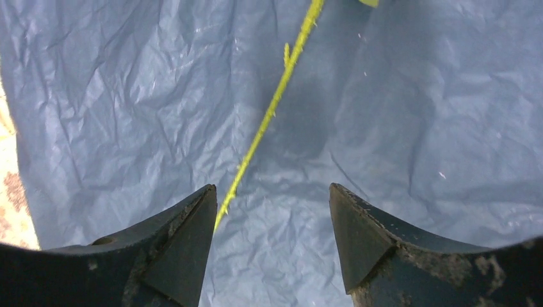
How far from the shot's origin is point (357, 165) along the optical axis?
0.659 ft

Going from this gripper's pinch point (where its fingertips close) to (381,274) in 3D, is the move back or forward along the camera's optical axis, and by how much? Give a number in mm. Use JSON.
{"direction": "back", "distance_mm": 76}

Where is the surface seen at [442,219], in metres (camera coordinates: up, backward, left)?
(-0.044, -0.191, -0.117)

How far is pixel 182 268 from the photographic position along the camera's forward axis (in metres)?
0.091

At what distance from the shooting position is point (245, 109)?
0.719 ft

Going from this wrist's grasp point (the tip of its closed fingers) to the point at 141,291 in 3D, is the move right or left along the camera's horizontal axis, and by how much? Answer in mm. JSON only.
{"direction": "left", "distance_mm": 30}

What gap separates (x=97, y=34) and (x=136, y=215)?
178 millimetres

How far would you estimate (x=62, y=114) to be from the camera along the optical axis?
282 mm

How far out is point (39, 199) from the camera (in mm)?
317

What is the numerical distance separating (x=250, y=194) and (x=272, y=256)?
0.194 feet

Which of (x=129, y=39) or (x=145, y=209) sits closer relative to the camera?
(x=129, y=39)

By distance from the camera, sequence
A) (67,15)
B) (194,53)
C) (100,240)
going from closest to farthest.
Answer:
(100,240), (194,53), (67,15)

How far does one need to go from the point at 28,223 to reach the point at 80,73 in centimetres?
24.5

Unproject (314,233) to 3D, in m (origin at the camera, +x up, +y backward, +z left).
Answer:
(-0.062, -0.223, -0.033)

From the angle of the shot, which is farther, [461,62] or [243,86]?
[243,86]

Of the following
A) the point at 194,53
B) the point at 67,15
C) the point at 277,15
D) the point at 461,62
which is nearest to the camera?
the point at 461,62

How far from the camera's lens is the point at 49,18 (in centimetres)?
25.7

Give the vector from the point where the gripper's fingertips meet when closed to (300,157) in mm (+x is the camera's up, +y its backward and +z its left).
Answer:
(18, -64, -21)

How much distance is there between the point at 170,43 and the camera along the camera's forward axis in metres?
0.221

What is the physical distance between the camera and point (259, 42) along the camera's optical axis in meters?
0.205

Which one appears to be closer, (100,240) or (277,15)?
(100,240)

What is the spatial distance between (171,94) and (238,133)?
69mm

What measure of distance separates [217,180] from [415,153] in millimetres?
158

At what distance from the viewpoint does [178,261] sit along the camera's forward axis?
87mm

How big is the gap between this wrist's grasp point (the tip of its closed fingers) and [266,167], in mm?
76

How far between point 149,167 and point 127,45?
0.363ft

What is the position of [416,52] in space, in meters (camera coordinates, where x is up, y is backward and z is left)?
(0.066, -0.174, -0.090)
